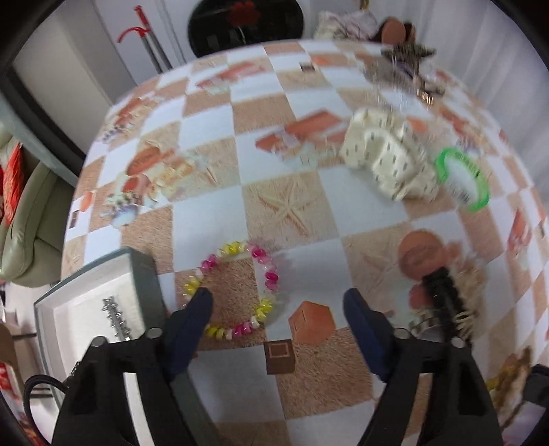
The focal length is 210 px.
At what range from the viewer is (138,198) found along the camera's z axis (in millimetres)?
184

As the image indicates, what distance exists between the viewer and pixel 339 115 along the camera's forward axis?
19.9cm

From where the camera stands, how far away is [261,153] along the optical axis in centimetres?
18.7

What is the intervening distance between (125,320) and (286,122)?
9.66 inches

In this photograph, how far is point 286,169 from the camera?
0.178 m

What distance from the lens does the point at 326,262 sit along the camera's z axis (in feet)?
0.486

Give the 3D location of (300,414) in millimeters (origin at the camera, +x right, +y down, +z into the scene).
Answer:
(17, 129, 111)

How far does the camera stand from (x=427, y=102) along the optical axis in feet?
0.686

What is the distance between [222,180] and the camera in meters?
0.180

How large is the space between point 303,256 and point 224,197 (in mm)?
81

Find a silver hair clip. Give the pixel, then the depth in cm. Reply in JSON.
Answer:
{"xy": [116, 315], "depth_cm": 13.9}

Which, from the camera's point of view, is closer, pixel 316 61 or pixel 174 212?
pixel 174 212

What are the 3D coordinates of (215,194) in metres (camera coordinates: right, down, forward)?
(-0.053, -0.035, 0.175)

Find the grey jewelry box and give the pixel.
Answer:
(85,292)

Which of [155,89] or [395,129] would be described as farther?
[155,89]

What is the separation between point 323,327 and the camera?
0.133 m

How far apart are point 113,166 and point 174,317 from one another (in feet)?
0.819

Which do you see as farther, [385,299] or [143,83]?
[143,83]

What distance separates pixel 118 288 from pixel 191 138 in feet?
0.567
